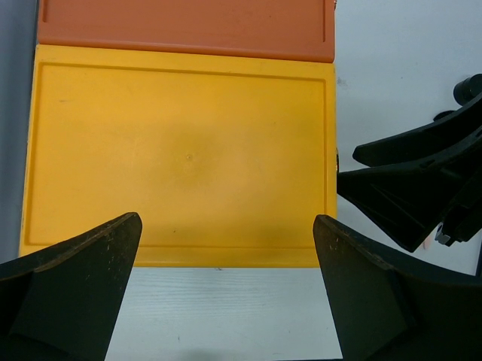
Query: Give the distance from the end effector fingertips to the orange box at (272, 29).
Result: About 16.9 cm from the orange box at (272, 29).
